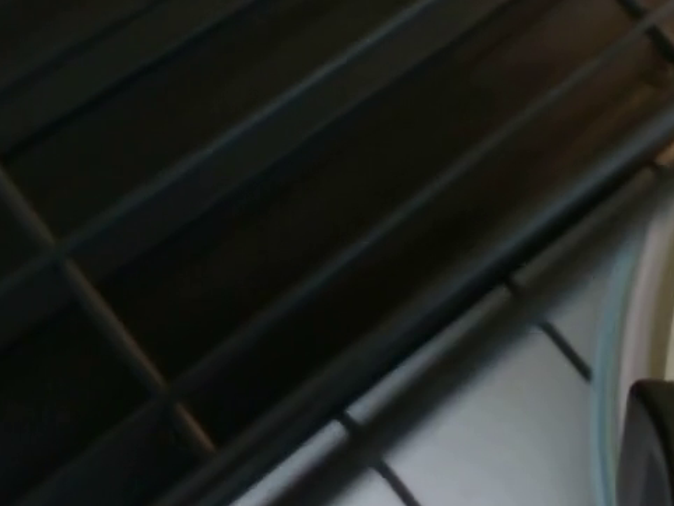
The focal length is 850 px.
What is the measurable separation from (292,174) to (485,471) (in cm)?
7.2

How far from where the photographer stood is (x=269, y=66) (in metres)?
0.174

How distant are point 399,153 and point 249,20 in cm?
4.1

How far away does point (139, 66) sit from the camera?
16.8cm

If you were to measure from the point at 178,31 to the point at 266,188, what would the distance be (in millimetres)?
37

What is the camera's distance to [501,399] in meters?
0.178

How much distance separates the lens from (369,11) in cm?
18.1

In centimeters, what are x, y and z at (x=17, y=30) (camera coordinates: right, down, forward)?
(-6.1, -4.3, 16.6)

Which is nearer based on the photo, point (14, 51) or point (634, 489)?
point (634, 489)

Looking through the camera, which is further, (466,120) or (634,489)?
(466,120)

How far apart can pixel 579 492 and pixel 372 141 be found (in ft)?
0.274

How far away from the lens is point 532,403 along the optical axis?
17.8 centimetres

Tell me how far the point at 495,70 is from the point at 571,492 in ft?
0.296

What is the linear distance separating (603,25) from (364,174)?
0.068m

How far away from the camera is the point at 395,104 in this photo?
0.581 ft

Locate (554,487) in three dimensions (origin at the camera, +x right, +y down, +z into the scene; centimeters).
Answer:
(4.5, 4.8, 17.5)

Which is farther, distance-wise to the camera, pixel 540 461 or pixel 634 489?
pixel 540 461

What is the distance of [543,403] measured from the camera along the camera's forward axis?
7.04 inches

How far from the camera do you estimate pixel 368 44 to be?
17.8cm

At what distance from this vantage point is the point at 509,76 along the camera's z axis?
0.602 feet

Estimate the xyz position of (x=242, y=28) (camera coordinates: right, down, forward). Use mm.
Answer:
(-19, -46, 175)
